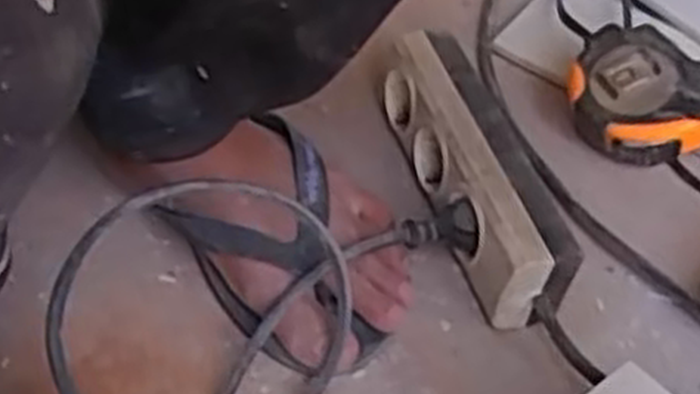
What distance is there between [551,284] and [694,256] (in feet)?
0.44

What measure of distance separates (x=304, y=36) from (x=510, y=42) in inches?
14.47

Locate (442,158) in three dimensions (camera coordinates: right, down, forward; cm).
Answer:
(5.5, -2.3, 63.7)

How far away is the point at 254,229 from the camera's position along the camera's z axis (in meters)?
0.56

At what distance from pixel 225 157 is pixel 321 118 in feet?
0.45

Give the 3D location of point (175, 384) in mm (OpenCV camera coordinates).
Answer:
(-91, 97, 551)

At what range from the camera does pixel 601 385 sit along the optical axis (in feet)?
1.72

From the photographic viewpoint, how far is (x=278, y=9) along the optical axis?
0.40 m

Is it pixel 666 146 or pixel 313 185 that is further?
pixel 666 146

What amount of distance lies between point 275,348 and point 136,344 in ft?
0.25

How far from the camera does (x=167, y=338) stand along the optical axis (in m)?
0.57

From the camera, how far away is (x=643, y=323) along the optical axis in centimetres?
61.4

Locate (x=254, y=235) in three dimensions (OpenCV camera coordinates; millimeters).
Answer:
(-50, 20, 561)

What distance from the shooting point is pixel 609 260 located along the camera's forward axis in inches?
24.95

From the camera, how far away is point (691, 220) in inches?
26.54

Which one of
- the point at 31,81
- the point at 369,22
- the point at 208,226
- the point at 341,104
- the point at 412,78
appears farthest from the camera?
the point at 341,104

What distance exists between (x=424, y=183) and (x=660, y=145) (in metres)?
0.15

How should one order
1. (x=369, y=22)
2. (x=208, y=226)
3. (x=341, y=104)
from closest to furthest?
(x=369, y=22) < (x=208, y=226) < (x=341, y=104)

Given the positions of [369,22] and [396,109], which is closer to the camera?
[369,22]

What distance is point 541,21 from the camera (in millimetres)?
774

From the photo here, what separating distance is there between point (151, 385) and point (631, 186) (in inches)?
13.09

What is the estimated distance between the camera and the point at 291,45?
0.42 m

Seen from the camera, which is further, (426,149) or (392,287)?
(426,149)
